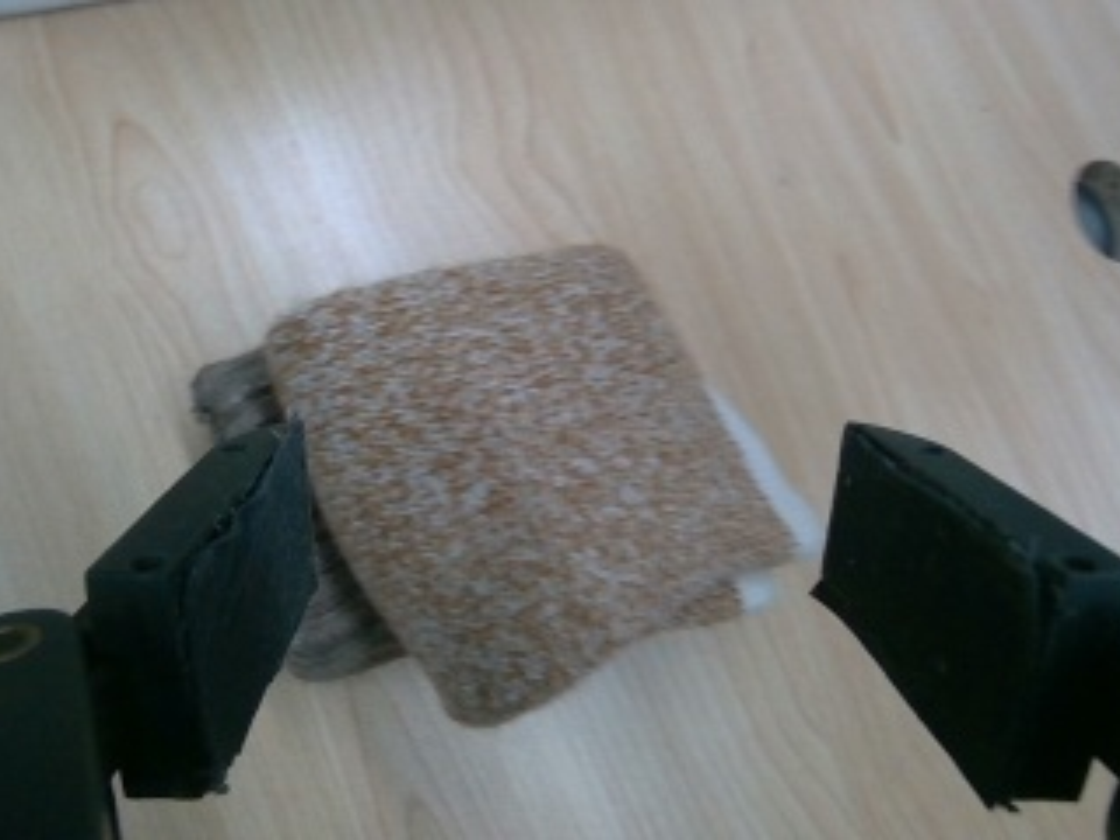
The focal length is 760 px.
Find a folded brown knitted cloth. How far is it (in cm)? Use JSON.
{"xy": [519, 474], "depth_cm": 16.0}
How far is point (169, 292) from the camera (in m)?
0.219
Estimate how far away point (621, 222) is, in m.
0.264
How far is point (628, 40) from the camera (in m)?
0.278
